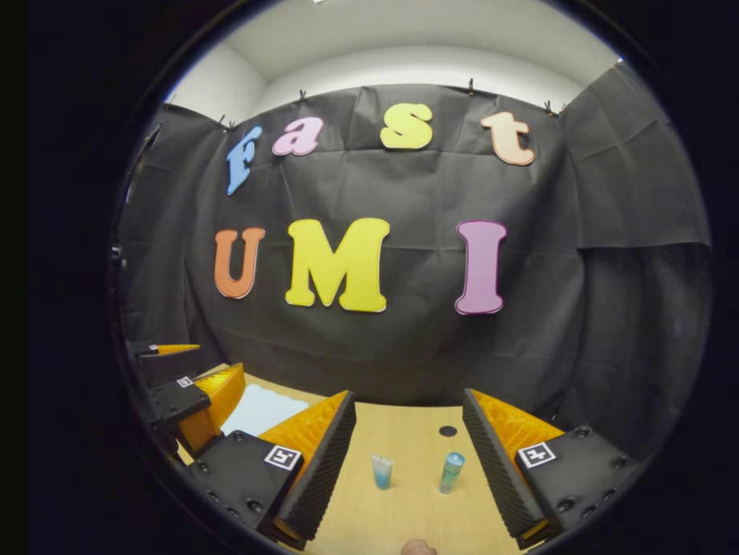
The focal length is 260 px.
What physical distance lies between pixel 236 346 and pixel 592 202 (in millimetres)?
1503

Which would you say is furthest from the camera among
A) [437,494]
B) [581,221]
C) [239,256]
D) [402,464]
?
[239,256]

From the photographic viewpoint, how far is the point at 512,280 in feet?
2.338

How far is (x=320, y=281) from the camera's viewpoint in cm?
83.5

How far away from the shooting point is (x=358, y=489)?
1.302 ft

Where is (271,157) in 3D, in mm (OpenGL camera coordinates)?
(-413, 558, -911)

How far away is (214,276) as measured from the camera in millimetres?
972

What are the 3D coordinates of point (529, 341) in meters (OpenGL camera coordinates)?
(0.511, -0.227, -0.700)

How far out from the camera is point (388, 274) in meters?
0.783

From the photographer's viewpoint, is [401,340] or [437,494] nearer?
[437,494]

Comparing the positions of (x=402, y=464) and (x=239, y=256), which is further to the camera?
(x=239, y=256)

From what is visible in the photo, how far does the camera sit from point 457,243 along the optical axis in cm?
73.5

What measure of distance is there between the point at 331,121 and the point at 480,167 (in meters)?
0.591

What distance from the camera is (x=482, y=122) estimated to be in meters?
0.729

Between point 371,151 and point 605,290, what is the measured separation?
3.180ft

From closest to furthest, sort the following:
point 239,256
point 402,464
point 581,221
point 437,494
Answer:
point 437,494, point 402,464, point 581,221, point 239,256

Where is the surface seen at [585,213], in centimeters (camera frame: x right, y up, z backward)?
(74.6, 28.9, -66.4)

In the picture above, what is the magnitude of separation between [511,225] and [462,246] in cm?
17.7

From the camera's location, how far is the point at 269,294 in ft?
2.945

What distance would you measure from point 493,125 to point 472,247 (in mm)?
550

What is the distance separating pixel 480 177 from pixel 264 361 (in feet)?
3.529

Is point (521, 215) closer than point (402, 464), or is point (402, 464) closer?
point (402, 464)

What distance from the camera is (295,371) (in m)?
0.878
